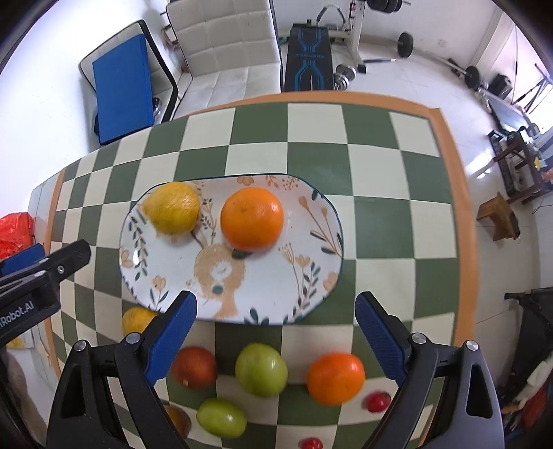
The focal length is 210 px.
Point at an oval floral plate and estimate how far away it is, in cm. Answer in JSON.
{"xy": [275, 286], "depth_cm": 22.4}
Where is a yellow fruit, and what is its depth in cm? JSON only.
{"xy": [135, 320], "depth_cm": 19.2}
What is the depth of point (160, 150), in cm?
28.8
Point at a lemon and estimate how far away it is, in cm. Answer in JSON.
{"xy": [171, 208], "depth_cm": 19.3}
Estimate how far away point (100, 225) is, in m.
0.28
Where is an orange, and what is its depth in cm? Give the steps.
Position in the image: (252, 214)
Edge pixels: (252, 187), (252, 251)
Size in pixels = 251 - 187 = 64 px
Physical size: about 6.1 cm
Distance = focal length * physical size / size in pixels = 210 * 6.1 / 64 = 20.0 cm
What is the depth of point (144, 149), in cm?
29.4
